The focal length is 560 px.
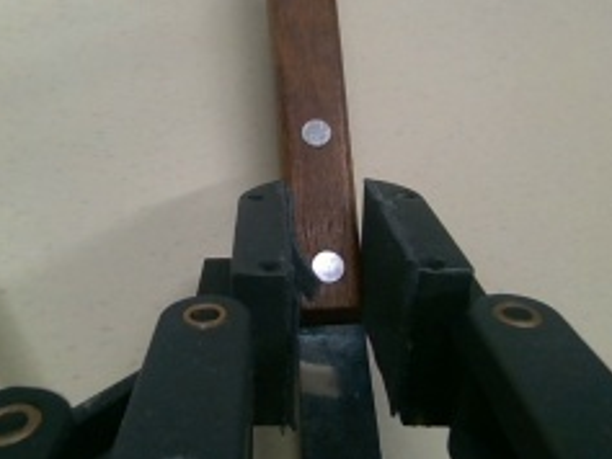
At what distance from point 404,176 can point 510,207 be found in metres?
0.03

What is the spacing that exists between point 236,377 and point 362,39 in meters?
0.12

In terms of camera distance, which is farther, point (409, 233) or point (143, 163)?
point (143, 163)

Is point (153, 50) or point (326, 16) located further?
point (153, 50)

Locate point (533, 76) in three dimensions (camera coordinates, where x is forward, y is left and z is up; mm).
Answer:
(175, -69, 47)

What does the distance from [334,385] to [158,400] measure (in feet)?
0.14

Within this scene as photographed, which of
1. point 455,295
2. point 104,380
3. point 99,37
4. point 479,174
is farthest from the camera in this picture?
point 479,174

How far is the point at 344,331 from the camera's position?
0.317 feet

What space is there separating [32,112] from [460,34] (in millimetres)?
123

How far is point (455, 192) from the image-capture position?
14.6 cm

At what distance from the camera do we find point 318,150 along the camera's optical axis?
10.0cm

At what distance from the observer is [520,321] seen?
73mm

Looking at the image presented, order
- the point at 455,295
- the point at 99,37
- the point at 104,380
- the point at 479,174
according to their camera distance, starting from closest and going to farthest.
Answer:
1. the point at 455,295
2. the point at 104,380
3. the point at 99,37
4. the point at 479,174

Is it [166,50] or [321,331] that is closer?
[321,331]

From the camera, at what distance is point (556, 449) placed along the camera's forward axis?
5.2 centimetres

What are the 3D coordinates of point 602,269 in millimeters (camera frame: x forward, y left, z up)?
(153, -78, -10)

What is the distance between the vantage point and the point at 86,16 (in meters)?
0.13

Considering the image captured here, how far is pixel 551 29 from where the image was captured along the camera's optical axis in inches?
7.37

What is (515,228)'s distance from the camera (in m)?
0.15

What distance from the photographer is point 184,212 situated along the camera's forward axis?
0.12m

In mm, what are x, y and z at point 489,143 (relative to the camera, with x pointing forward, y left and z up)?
(157, -50, 24)

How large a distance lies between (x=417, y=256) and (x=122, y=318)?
2.29 inches

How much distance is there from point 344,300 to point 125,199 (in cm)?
5.1
